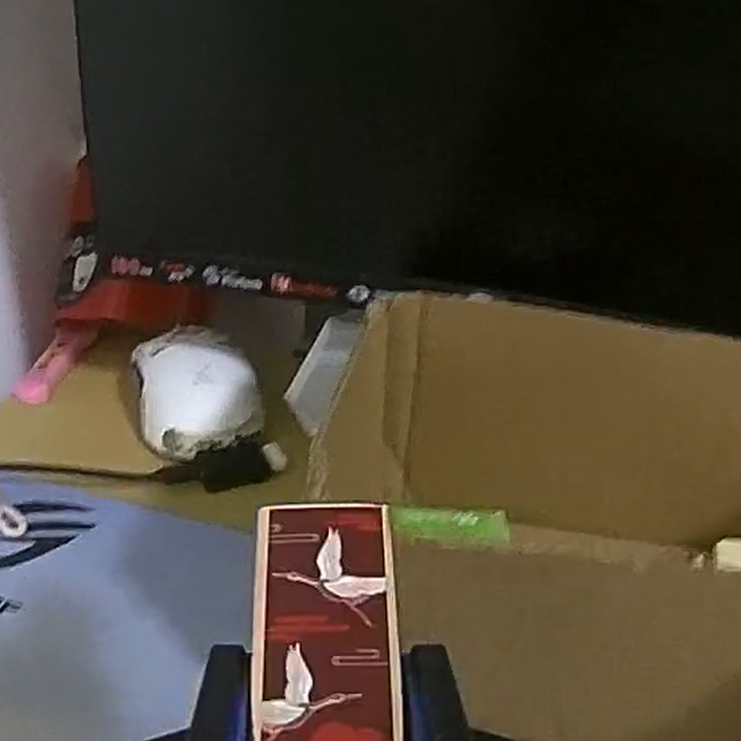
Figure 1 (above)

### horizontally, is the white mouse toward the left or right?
Left.

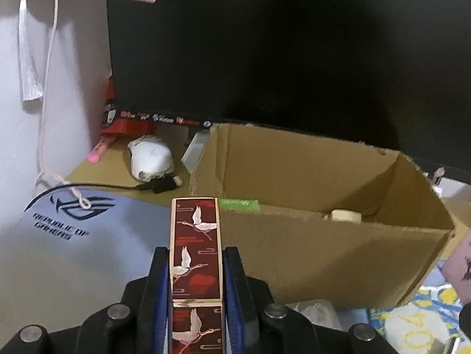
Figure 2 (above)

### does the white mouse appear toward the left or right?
Left.

